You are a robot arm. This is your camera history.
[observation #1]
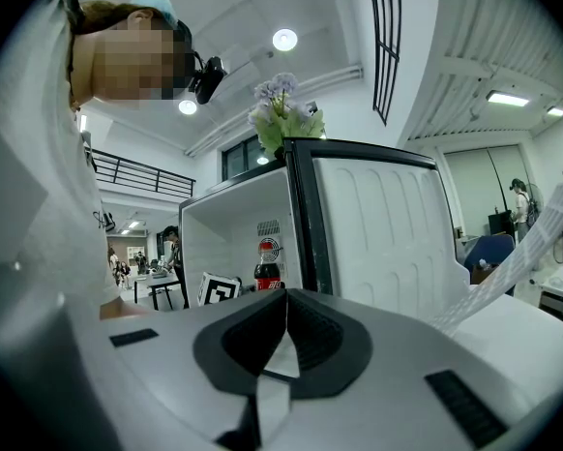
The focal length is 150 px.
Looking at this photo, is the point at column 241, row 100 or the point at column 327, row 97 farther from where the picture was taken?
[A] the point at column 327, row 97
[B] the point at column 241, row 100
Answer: B
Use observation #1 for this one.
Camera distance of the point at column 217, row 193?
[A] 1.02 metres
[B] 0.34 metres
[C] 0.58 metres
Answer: B
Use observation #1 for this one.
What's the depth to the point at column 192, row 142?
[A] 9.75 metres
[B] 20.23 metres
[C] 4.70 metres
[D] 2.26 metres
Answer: C
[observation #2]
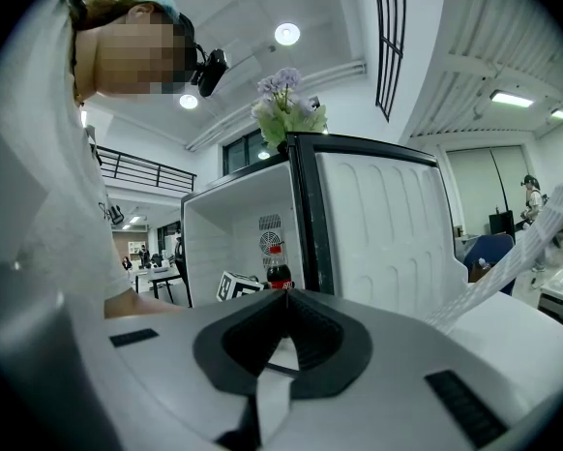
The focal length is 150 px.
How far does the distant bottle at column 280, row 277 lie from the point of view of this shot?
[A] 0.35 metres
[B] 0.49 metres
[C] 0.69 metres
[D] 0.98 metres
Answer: A
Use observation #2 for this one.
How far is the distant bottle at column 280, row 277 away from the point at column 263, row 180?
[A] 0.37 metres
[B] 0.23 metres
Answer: B
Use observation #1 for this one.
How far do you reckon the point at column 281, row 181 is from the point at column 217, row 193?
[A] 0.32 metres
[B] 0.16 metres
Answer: B
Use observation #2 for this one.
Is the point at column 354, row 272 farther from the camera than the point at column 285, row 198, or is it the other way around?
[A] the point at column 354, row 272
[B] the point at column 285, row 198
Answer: B
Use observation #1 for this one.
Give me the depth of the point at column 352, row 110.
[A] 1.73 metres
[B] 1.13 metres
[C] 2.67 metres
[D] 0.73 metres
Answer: C
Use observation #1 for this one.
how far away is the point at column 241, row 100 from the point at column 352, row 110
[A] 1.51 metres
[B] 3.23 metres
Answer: B
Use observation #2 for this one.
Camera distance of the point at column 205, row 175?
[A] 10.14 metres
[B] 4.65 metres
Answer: B
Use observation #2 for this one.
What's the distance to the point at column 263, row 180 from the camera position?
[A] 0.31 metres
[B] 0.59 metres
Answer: A
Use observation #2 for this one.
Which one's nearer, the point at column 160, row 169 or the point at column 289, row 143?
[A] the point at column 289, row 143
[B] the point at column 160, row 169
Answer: A
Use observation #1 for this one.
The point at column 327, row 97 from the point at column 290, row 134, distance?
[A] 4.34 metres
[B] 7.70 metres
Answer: A
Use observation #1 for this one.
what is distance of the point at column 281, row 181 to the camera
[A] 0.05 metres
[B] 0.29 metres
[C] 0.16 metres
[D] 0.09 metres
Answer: B
